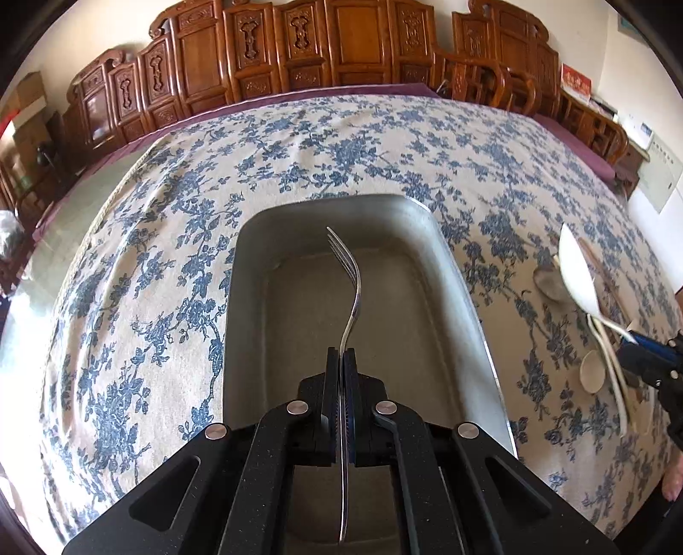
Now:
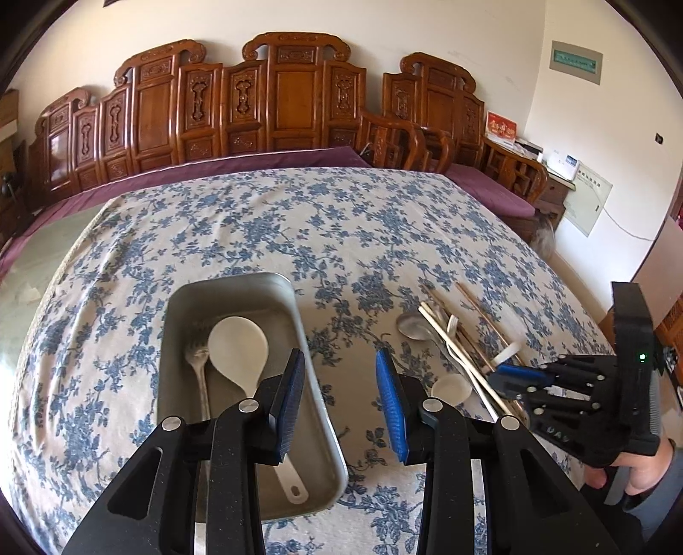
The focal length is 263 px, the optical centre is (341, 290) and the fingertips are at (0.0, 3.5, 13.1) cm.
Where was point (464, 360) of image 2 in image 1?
[601, 333]
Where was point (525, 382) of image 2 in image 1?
[664, 365]
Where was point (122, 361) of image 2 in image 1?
[169, 322]
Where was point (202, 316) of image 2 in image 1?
[287, 255]
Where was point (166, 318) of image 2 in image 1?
[234, 259]
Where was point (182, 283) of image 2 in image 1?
[254, 212]
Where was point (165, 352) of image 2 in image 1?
[233, 308]
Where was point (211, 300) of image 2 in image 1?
[302, 232]
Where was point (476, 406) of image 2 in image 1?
[606, 391]
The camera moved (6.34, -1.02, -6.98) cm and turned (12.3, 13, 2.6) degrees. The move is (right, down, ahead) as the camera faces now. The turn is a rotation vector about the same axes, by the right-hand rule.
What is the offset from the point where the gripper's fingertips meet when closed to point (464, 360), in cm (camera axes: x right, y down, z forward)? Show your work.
Same point in image 1: (601, 333)
Lens distortion: too large to triangulate
Estimated depth ≈ 24.1 cm
Right of the camera ≈ 12.6 cm
Down from the camera ≈ 7.1 cm
Offset = (right, down, depth) - fingertips = (12.6, 7.1, 24.1) - (0.0, 3.5, 13.1) = (12.6, 3.6, 11.0) cm
Would closing now pinch that exact spot? no
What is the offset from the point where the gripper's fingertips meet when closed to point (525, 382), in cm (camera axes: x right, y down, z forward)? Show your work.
Same point in image 1: (664, 365)
Lens distortion: too large to triangulate
Estimated depth ≈ 17.3 cm
Right of the camera ≈ 15.7 cm
Down from the camera ≈ 7.8 cm
Offset = (right, down, depth) - fingertips = (15.7, 7.8, 17.3) - (0.0, 3.5, 13.1) = (15.7, 4.3, 4.2) cm
Would closing now pinch that exact spot? no
